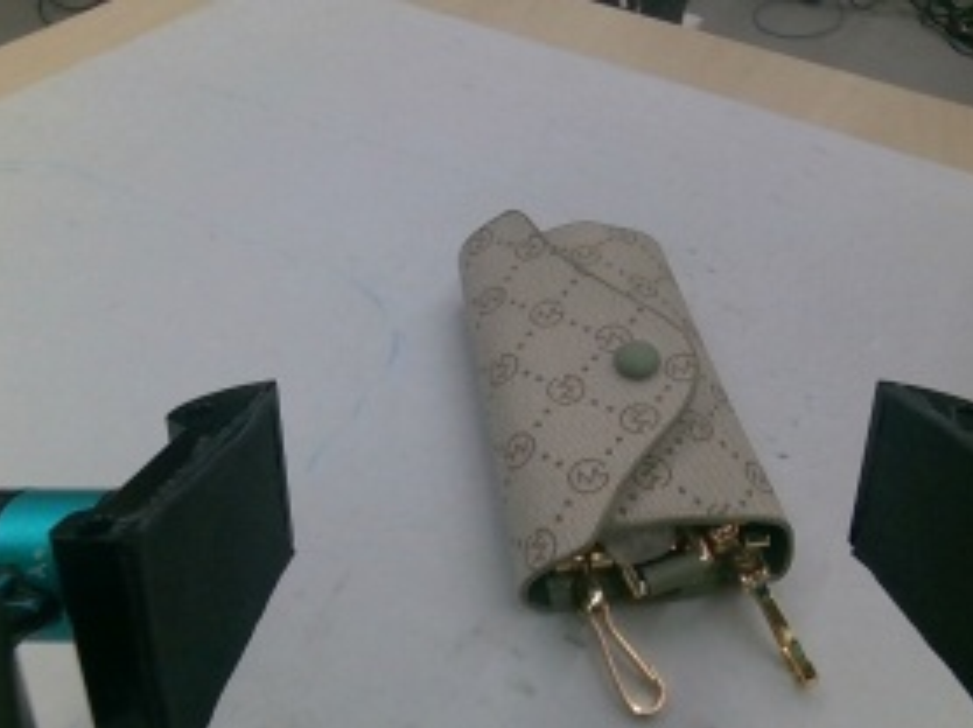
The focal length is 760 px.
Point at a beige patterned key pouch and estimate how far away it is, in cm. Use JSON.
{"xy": [645, 519], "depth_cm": 15.4}
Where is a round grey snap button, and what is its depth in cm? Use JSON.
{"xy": [635, 358], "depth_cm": 17.0}
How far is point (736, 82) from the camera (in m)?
0.37
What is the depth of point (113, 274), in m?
0.23
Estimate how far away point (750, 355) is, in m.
0.23
